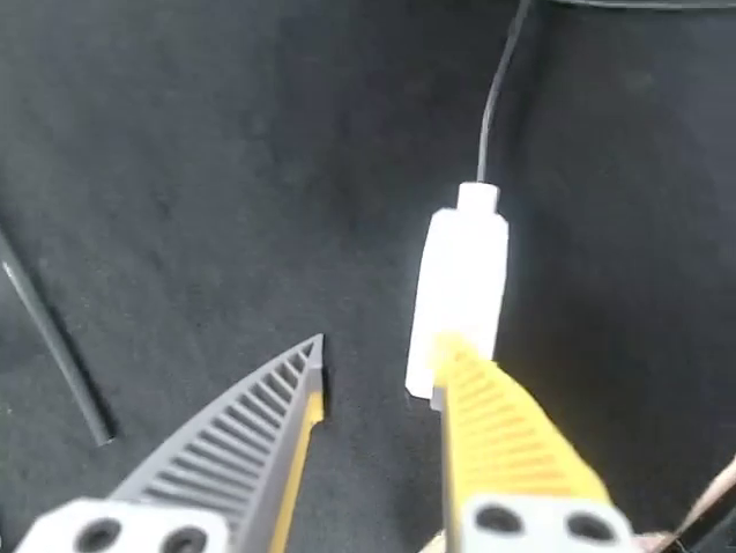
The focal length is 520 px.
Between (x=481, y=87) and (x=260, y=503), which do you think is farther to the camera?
(x=481, y=87)

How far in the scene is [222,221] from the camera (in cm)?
16.5

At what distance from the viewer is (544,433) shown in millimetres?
95

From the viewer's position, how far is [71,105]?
0.16m

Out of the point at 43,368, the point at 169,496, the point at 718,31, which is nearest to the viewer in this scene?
the point at 169,496

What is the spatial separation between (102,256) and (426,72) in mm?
118

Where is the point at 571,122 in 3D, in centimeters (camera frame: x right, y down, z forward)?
(5.8, -4.4, 15.2)

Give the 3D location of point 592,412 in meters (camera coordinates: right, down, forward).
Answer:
(0.069, 0.042, 0.164)

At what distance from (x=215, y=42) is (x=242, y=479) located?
0.420ft

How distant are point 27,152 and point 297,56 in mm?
94

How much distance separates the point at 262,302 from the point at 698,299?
5.15 inches

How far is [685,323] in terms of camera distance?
15.8 cm

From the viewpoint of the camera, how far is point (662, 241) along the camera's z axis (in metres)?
0.15

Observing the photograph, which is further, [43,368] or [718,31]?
[43,368]

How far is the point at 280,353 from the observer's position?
0.17 meters

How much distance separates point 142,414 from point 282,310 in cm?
6.1

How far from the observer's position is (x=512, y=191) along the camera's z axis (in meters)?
0.16

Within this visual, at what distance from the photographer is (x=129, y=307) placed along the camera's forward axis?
173 millimetres

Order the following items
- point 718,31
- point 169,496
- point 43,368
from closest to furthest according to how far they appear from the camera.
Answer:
point 169,496, point 718,31, point 43,368

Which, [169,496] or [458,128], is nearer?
[169,496]

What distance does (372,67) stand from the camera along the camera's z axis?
15.4cm

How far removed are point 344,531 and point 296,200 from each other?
11.0 cm

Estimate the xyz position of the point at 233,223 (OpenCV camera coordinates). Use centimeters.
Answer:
(-4.2, -1.7, 16.5)
